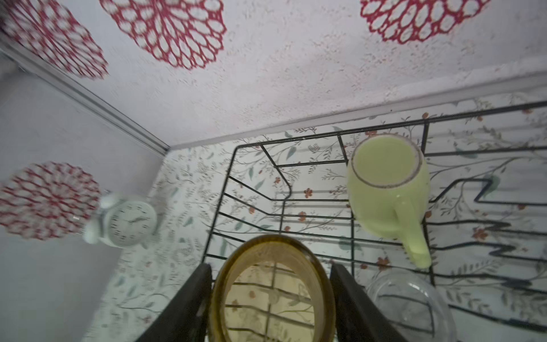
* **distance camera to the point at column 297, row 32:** 11.9 inches.
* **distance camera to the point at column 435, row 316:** 5.6 inches.
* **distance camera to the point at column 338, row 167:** 13.3 inches.
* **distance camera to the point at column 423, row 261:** 6.8 inches.
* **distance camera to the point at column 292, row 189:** 14.2 inches.
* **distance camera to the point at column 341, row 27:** 11.2 inches.
